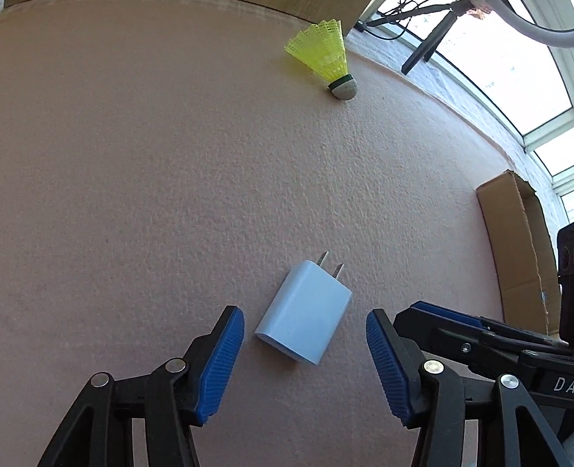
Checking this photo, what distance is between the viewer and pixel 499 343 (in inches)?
3.68

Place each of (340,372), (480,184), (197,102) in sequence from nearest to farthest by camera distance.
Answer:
(340,372), (197,102), (480,184)

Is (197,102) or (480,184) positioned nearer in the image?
(197,102)

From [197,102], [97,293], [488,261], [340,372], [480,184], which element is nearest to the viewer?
[97,293]

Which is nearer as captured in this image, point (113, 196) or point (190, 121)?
point (113, 196)

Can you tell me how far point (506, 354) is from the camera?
0.09 meters

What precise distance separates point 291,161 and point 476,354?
16.5 cm

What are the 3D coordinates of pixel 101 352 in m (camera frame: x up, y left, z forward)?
(-0.055, 0.090, 0.099)

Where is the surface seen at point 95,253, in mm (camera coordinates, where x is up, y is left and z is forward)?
(-9, 97, 113)

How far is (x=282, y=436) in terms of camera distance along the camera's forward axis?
12.0 cm

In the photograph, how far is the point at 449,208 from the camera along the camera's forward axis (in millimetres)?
263

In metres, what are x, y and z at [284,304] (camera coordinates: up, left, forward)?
(-0.035, 0.002, 0.133)

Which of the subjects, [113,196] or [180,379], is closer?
[180,379]

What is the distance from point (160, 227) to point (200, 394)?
0.310ft

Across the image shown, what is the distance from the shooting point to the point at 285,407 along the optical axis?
0.13 m

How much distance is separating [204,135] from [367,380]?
190 mm

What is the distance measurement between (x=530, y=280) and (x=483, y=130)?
16.54 inches

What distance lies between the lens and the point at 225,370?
8.3 centimetres

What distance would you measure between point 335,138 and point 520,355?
0.20 metres

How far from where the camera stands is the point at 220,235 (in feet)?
0.48

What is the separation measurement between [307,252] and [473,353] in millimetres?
112

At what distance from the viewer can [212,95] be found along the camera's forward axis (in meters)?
0.18

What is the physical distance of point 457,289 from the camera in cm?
22.5
